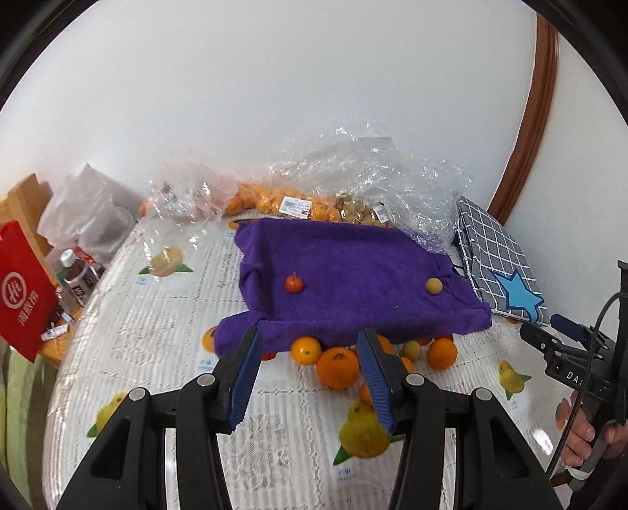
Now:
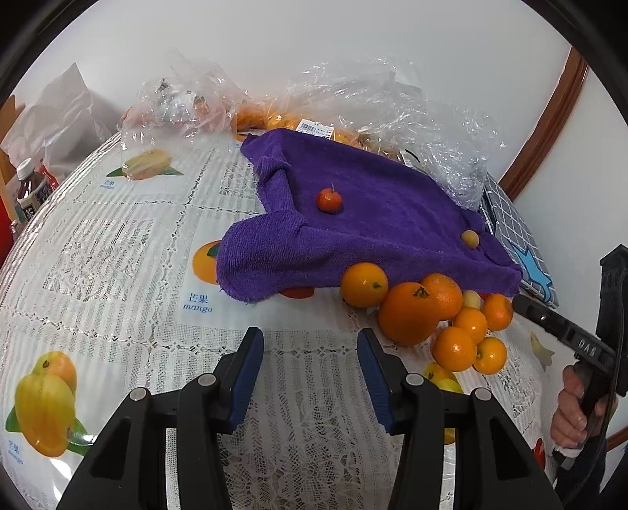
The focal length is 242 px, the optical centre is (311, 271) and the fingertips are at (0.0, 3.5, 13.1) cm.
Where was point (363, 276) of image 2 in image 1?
[301, 346]
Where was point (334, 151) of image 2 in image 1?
[308, 230]
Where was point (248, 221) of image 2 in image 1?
[228, 318]
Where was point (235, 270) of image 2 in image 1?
[223, 347]
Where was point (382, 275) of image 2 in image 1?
[314, 345]
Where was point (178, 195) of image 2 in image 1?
[190, 291]
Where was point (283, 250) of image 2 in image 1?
[247, 336]
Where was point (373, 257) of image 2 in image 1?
[311, 333]
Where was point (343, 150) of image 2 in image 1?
[316, 226]
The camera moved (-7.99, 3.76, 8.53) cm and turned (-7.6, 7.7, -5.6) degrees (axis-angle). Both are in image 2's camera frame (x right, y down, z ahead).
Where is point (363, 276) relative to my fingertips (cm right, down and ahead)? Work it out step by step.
Same point in image 1: (301, 346)
Lens distortion: small
Corrected for the turn = (301, 346) rotated by (7.6, -7.7, 5.6) degrees = (263, 310)
Disparity in x = 263 - 363 = -100 px
Pixels from centre = 263 - 311 = -48 px
Depth = (focal length * move right - pixels from centre * move ahead) / disparity = (242 * (-7.99) - (-48) * 8.53) / (-100) = (-1933.58 - (-409.44)) / (-100) = -1524.14 / (-100) = 15.2 cm
Right of the camera = (x - centre x) * depth / focal length = (363 - 311) * 15.2 / 242 = 3.3 cm
Down from the camera = (y - centre y) * depth / focal length = (276 - 271) * 15.2 / 242 = 0.3 cm
Offset = (right, down, depth) - fingertips = (3.3, 0.3, 15.2) - (0.0, 3.5, 13.1) = (3.3, -3.2, 2.1) cm
Would the fingertips close on that exact spot? no
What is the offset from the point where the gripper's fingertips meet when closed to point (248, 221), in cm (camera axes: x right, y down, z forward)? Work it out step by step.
Same point in image 1: (228, 318)
Lens distortion: too large to triangulate
Estimated depth: about 13.5 cm
Right of the camera: about -3.7 cm
Down from the camera: about -2.9 cm
Offset = (right, down, depth) - fingertips = (-3.7, -2.9, 13.5) - (0.0, 3.5, 13.1) = (-3.7, -6.4, 0.4) cm
Would the fingertips close on that exact spot? no
